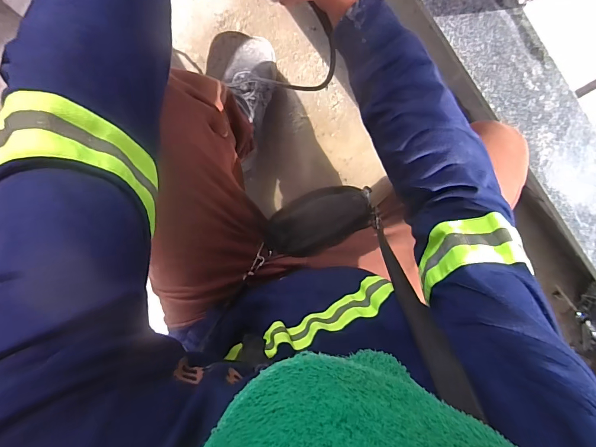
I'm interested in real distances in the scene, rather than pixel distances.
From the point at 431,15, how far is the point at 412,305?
51.3 centimetres

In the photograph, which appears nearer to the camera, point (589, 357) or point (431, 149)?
point (431, 149)

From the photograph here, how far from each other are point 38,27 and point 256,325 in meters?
0.33

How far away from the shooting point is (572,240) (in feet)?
2.15

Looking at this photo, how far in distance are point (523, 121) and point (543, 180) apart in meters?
0.11

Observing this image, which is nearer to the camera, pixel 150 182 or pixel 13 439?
pixel 13 439

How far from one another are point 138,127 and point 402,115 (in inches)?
9.28

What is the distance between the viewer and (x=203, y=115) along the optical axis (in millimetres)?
430

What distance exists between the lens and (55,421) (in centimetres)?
16.1

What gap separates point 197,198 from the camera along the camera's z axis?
0.42 meters

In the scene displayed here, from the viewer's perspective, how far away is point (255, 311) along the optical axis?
0.44m

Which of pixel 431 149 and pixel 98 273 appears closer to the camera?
pixel 98 273

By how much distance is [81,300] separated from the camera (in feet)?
0.65

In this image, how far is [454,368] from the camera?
256mm

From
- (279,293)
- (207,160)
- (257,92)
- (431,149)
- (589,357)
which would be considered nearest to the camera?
(431,149)

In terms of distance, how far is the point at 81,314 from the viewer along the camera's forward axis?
0.20 m

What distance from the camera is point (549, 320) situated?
28.4cm

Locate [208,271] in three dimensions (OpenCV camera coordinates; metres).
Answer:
(-0.116, 0.063, 0.478)

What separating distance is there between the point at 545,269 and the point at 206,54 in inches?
41.18

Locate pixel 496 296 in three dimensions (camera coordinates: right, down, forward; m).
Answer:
(0.159, 0.059, 0.278)

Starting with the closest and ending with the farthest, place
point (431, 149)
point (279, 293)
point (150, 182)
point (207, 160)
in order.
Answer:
point (150, 182) < point (431, 149) < point (207, 160) < point (279, 293)

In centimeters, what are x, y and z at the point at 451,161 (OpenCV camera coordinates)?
(14.6, -5.9, 33.3)

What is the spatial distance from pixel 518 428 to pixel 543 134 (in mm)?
561
